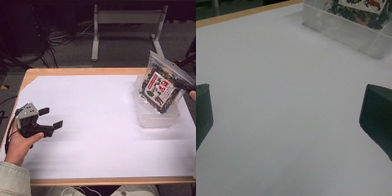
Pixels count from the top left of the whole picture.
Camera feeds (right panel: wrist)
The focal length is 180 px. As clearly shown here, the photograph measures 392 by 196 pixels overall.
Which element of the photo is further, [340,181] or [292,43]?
[292,43]

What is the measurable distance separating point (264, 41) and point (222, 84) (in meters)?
0.16

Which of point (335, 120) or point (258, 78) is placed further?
point (258, 78)

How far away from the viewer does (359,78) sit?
12.78 inches

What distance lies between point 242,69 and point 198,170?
16.7 centimetres

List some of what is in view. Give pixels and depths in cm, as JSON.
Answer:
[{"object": "tub", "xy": [372, 38], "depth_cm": 36.9}]

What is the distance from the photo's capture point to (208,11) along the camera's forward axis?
1.95m

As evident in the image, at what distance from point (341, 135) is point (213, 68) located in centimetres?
21.3

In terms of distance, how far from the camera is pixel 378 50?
378 millimetres

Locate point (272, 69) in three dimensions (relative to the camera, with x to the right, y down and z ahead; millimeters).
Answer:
(-37, -47, 296)

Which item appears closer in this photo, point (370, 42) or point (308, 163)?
point (308, 163)

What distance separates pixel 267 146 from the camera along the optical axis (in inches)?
7.58

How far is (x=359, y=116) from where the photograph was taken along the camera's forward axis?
25.5 centimetres

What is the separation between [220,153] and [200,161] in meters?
0.02

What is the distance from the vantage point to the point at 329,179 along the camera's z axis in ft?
0.59

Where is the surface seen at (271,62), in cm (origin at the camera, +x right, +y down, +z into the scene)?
(-4.0, -6.3, 31.1)

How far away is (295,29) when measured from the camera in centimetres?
42.9

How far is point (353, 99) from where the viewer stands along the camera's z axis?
0.916ft
